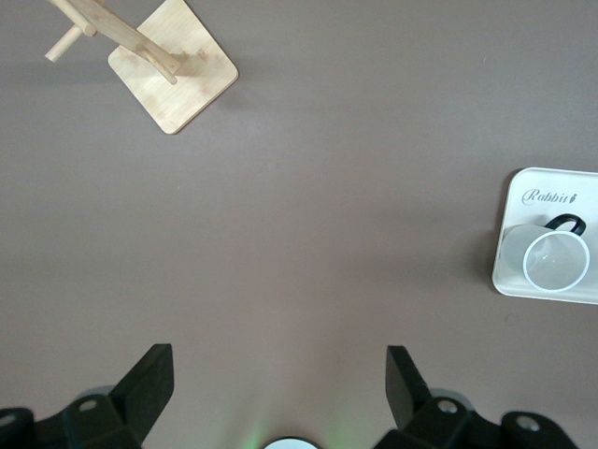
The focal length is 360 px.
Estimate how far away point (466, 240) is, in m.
0.627
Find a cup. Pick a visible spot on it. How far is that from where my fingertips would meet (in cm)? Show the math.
Where the fingertips would meet: at (279, 365), depth ≈ 16.4 cm
Cup: at (551, 256), depth ≈ 59.2 cm
Forward = object depth - fingertip depth = 59.2 - 16.4 = 42.8 cm
Right of the fingertips ≈ 42.2 cm
Down from the fingertips ≈ -1.6 cm
Total distance = sqrt(forward^2 + right^2 + down^2) = sqrt(42.8^2 + 42.2^2 + (-1.6)^2) = 60.1 cm
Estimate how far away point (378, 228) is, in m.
0.632
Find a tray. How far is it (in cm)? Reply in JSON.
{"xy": [543, 194], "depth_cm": 60.3}
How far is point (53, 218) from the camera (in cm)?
66.0
